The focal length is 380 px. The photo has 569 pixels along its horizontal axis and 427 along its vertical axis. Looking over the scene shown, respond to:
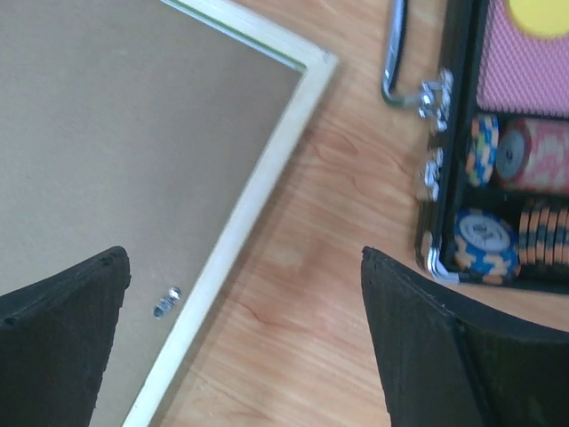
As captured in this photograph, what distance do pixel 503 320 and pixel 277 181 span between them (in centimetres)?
18.5

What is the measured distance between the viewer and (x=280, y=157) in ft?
0.79

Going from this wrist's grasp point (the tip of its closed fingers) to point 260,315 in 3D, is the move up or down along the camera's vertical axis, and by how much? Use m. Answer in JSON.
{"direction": "down", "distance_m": 0.052}

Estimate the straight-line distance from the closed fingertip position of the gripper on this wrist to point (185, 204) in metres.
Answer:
0.12

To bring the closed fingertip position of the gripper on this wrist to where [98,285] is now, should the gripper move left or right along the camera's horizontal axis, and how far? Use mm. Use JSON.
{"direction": "left", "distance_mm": 42}

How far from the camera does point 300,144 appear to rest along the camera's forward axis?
10.00 inches

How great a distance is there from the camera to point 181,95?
0.815ft

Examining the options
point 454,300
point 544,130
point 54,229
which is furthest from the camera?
point 54,229

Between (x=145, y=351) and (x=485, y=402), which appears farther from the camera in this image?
(x=145, y=351)

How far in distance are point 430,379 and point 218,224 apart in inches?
7.15

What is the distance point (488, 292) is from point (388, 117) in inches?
5.17

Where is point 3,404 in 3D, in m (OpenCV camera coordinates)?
(-0.057, 0.039, 0.073)

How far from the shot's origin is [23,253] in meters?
0.24

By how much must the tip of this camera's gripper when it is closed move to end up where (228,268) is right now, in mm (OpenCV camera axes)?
(-19, 17, 91)

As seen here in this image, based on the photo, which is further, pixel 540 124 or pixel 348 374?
pixel 348 374

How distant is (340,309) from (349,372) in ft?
0.14

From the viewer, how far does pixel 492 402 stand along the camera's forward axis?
69 mm

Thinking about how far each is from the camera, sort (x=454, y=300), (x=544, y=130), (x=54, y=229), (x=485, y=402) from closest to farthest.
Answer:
(x=485, y=402), (x=454, y=300), (x=544, y=130), (x=54, y=229)

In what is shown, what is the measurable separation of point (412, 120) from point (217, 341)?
19.6cm

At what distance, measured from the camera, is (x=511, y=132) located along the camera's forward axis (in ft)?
0.72

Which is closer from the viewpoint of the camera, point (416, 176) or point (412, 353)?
point (412, 353)

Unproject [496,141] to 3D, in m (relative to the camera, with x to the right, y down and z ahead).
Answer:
(0.112, -0.038, 0.211)

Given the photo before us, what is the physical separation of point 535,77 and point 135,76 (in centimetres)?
24.3

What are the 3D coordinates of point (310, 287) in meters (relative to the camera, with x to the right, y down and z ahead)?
(0.017, 0.050, 0.258)

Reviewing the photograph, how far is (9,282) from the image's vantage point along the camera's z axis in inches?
9.56

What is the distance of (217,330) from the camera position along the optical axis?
0.26 m

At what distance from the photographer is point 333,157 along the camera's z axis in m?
0.26
